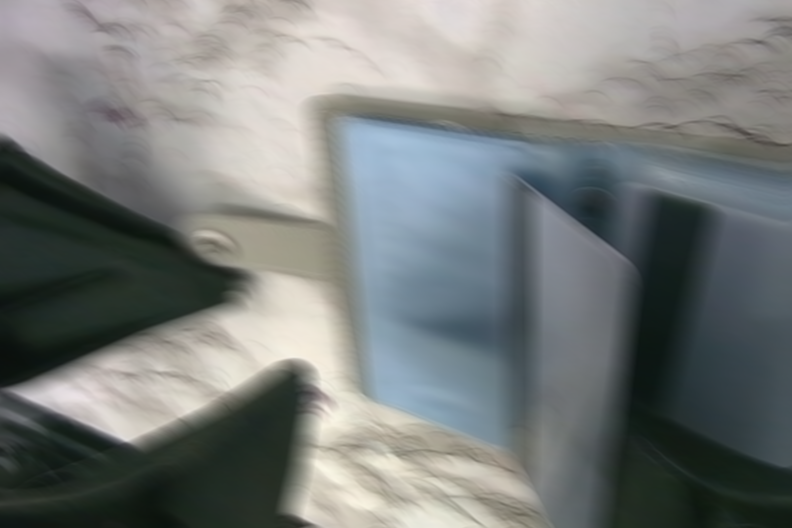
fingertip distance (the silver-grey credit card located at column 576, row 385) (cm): 5
